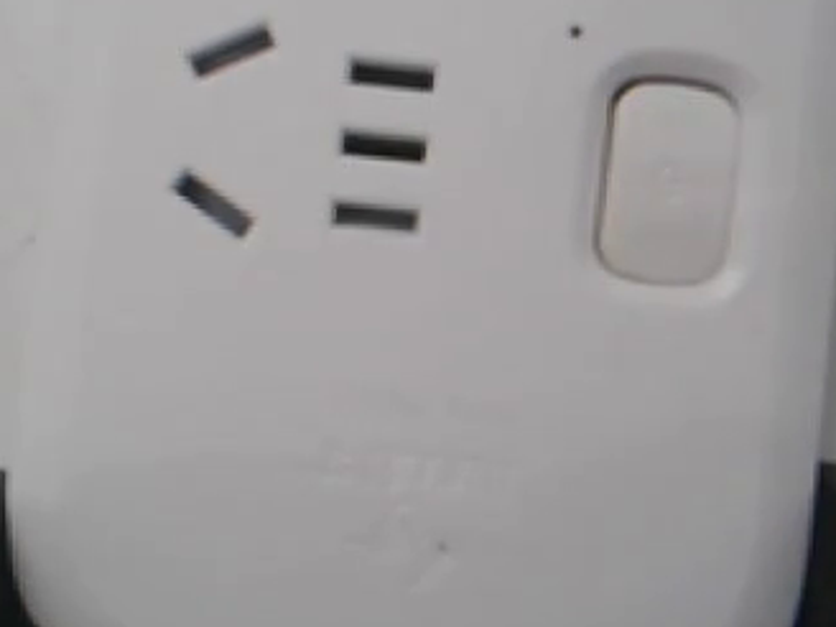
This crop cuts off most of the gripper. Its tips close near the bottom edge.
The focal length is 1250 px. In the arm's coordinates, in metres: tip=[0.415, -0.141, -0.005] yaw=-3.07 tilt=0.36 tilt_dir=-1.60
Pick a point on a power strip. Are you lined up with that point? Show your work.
Power strip: at (424, 432)
Going straight down, the gripper lands at: (412, 608)
Gap right in the picture ≈ 0.000 m
Gap up in the picture ≈ 0.019 m
Picture right, in the arm's axes = (cos(yaw), sin(yaw)) = (cos(-3.07), sin(-3.07)) = (-0.997, -0.072)
Picture up, in the arm's axes = (-sin(yaw), cos(yaw)) = (0.072, -0.997)
Move = gap right × picture right + gap up × picture up = 0.000 × (-0.997, -0.072) + 0.019 × (0.072, -0.997) = (0.001, -0.019) m
Goal = tip + move = (0.415, -0.141) + (0.001, -0.019) = (0.416, -0.160) m
Length of the move = √(0.001² + (-0.019)²) = 0.019 m
Lined up (within 0.02 m)? 0.019 < 0.02, so yes
